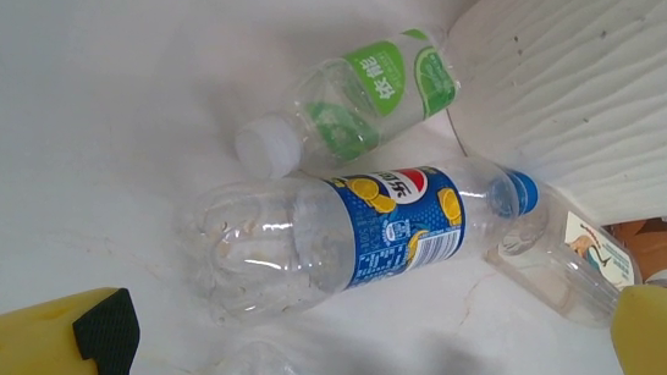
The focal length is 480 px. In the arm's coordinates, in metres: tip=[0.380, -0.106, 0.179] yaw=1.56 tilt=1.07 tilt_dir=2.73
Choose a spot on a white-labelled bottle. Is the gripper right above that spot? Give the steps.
White-labelled bottle: at (354, 101)
Where the gripper would land: (161, 354)
Error right in the picture ≈ 0.063 m
Error up in the picture ≈ 0.121 m
Picture right, in the arm's axes = (cos(yaw), sin(yaw)) = (cos(1.56), sin(1.56)) = (0.011, 1.000)
Picture up, in the arm's axes = (-sin(yaw), cos(yaw)) = (-1.000, 0.011)
Move = error right * picture right + error up * picture up = 0.063 * (0.011, 1.000) + 0.121 * (-1.000, 0.011) = (-0.120, 0.064) m
New position = tip + move = (0.380, -0.106) + (-0.120, 0.064) = (0.260, -0.042) m
Length of the move = sqrt((-0.120)^2 + 0.064^2) = 0.136 m
Lined up (within 0.02 m)? 0.136 >= 0.02, so no
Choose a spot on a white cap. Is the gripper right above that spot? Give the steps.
White cap: at (268, 144)
Where the gripper would land: (161, 354)
Error right in the picture ≈ 0.022 m
Error up in the picture ≈ 0.089 m
Picture right, in the arm's axes = (cos(yaw), sin(yaw)) = (cos(1.56), sin(1.56)) = (0.011, 1.000)
Picture up, in the arm's axes = (-sin(yaw), cos(yaw)) = (-1.000, 0.011)
Move = error right * picture right + error up * picture up = 0.022 * (0.011, 1.000) + 0.089 * (-1.000, 0.011) = (-0.089, 0.023) m
New position = tip + move = (0.380, -0.106) + (-0.089, 0.023) = (0.291, -0.083) m
Length of the move = sqrt((-0.089)^2 + 0.023^2) = 0.092 m
Lined up (within 0.02 m)? 0.092 >= 0.02, so no
